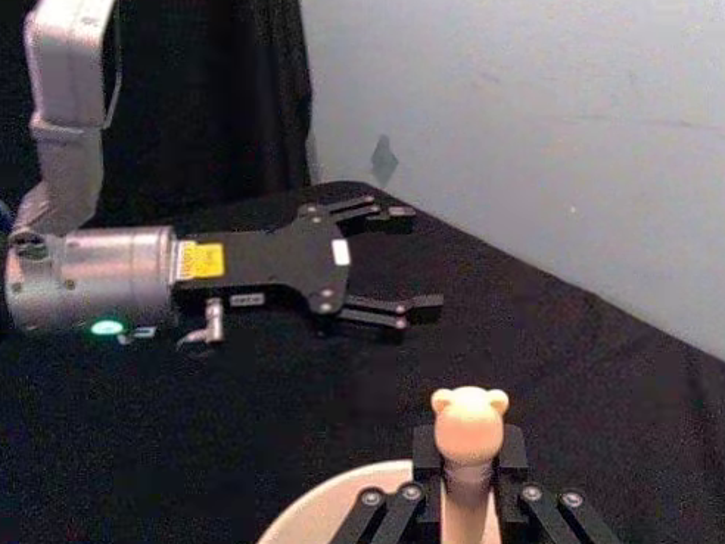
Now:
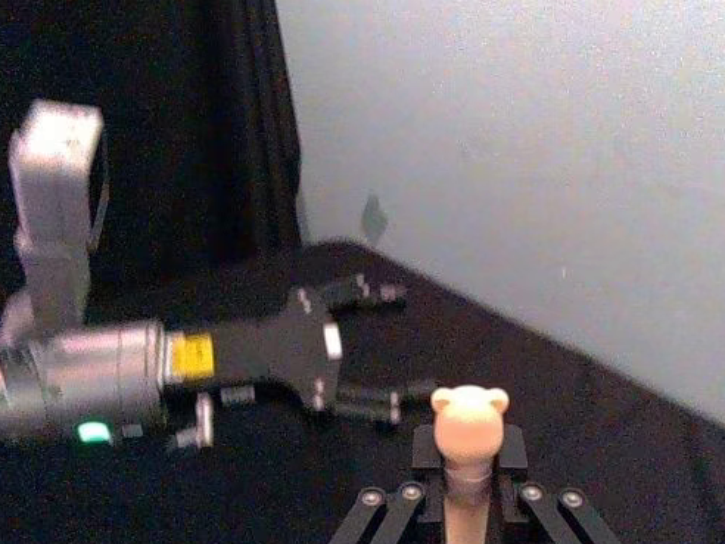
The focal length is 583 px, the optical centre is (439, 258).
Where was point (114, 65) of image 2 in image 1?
out of view
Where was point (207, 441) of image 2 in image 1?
[216, 337]
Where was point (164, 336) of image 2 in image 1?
[175, 242]
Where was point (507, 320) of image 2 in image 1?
[515, 259]
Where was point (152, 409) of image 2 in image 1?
[164, 310]
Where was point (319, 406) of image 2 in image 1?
[326, 311]
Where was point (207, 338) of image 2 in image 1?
[217, 246]
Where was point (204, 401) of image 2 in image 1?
[214, 303]
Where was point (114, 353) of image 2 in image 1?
[126, 251]
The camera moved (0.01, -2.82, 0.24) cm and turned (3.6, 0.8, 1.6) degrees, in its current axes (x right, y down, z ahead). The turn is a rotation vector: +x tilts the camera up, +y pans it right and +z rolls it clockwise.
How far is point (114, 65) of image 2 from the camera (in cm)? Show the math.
In image 1: out of view, so can't triangulate
Depth by eye ≈ 78.4 cm
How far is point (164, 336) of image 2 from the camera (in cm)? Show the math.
In image 1: (175, 242)
Lens distortion: small
Without the rotation = (175, 242) rotated by (-3.6, -0.8, -1.6) degrees = (165, 286)
Parallax in y = 286 − 336 = -50 px
Pixels from centre = 286 − 258 = 28 px
Depth = (focal length × move down − pixels from centre × move ahead) / parallax = (583 × (-2.82) − 28 × 0.24) / (-50) = (-1644.06 − 6.72) / (-50) = -1650.78 / (-50) = 33.0 cm
